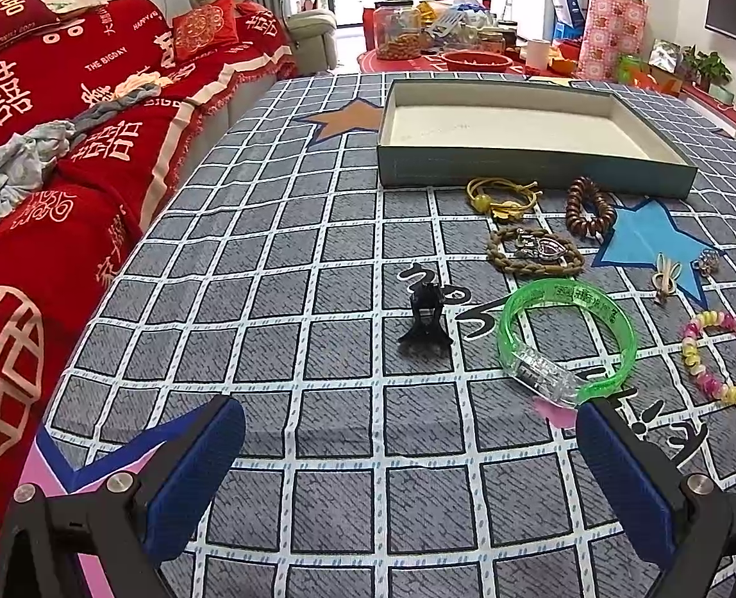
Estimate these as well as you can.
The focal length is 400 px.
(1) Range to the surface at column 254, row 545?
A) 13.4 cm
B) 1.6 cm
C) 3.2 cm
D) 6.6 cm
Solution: A
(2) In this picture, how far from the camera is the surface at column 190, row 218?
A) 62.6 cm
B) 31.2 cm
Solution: B
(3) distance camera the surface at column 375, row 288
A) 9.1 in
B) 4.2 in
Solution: A
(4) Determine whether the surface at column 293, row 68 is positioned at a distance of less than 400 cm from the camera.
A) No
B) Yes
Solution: B
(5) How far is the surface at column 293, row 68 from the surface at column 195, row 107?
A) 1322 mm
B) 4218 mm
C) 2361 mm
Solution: A
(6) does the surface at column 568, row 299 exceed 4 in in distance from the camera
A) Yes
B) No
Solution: A
